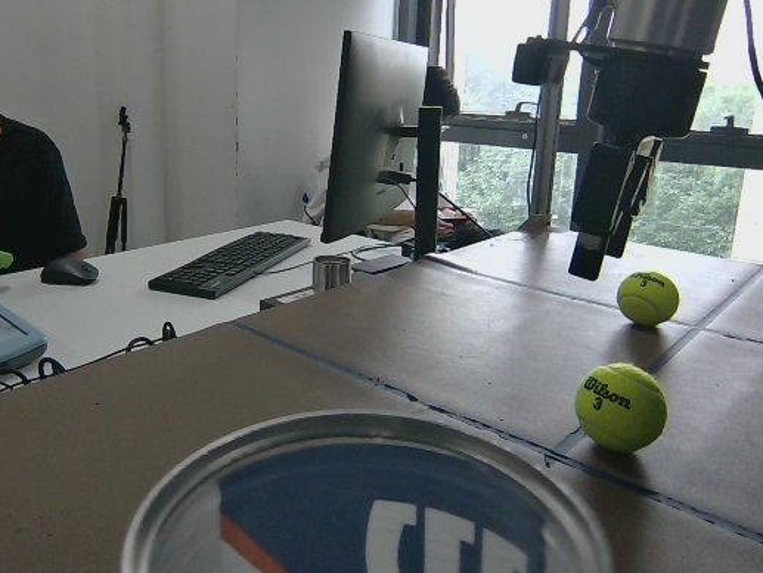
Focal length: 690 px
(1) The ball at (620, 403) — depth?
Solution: 524 mm
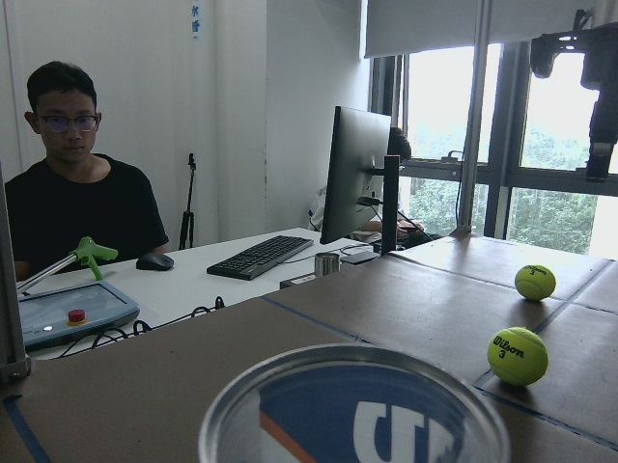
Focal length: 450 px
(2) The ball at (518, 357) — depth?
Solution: 518 mm
